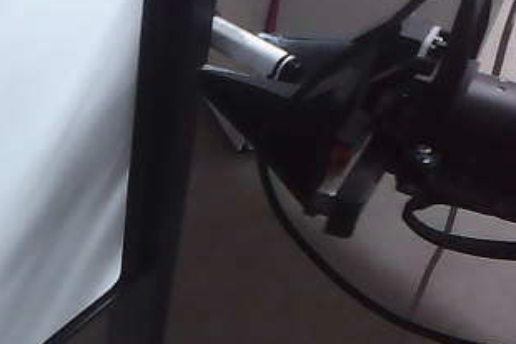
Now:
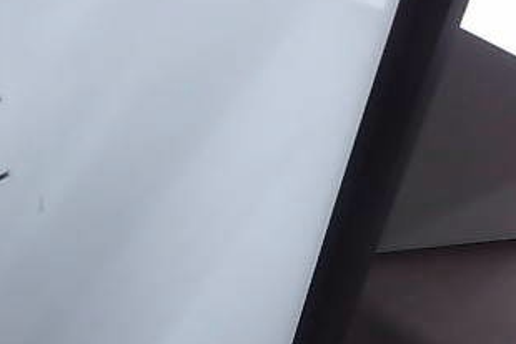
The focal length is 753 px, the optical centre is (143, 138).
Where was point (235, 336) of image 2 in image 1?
[41, 210]
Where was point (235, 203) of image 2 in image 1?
out of view
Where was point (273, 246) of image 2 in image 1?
[64, 99]
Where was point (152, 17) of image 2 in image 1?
out of view
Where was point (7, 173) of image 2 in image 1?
out of view
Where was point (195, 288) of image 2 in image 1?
out of view
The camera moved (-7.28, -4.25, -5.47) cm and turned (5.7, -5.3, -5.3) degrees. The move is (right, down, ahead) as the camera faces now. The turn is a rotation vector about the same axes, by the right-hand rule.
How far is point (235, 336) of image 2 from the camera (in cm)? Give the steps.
In image 1: (41, 210)
Lens distortion: small
Without the rotation = (41, 210) rotated by (-5.7, 5.3, 5.3) degrees = (101, 279)
Shift in x = 101 - 235 = -134 px
Pixels from centre = 101 - 143 = -42 px
Depth = (focal length * move right - pixels from centre * move ahead) / shift = (753 * (-7.28) - (-42) * (-5.47)) / (-134) = (-5481.84 - 229.74) / (-134) = -5711.58 / (-134) = 42.6 cm
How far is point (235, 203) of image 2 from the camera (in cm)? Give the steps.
In image 1: out of view, so can't triangulate
Depth by eye: about 34.5 cm
